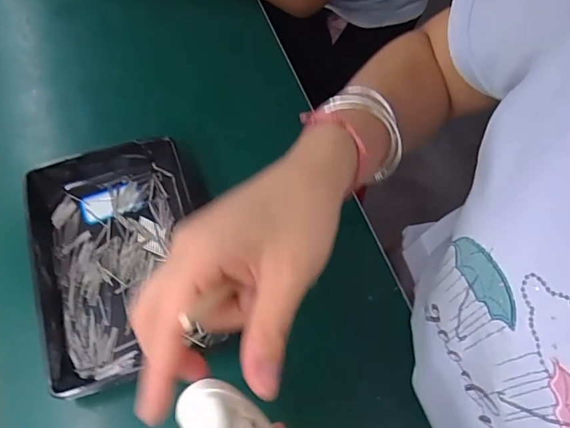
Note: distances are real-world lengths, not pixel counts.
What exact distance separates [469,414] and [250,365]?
0.140 meters

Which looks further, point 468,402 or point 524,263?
point 468,402

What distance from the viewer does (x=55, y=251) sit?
0.354 metres

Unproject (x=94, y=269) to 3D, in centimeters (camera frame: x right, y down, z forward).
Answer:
(-14.6, 4.3, 34.9)

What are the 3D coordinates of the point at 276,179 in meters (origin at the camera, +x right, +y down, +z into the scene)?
(-0.004, -0.017, 0.226)

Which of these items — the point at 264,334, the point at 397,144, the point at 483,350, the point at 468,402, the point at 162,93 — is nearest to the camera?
the point at 264,334

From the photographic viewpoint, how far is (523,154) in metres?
0.236

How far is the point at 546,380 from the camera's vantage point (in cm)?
20.5

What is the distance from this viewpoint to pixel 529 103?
0.794 ft

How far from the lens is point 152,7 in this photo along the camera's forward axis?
0.547 meters

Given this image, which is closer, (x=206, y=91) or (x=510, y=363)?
(x=510, y=363)

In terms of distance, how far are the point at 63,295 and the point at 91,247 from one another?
0.041 meters

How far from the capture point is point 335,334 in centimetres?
34.2

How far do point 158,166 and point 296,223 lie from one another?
0.222 meters

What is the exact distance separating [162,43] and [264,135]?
194 millimetres

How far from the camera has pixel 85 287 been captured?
34.3 cm

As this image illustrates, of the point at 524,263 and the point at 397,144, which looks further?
the point at 397,144

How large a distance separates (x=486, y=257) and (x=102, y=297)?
0.862ft

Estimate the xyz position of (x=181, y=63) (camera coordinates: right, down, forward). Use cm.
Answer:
(-13.5, -19.6, 59.9)

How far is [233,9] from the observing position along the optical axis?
53.9 centimetres

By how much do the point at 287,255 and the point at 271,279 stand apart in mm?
13

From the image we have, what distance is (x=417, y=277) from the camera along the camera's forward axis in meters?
0.400

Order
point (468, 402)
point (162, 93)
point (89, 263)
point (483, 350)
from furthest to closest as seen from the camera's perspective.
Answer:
point (162, 93)
point (89, 263)
point (468, 402)
point (483, 350)
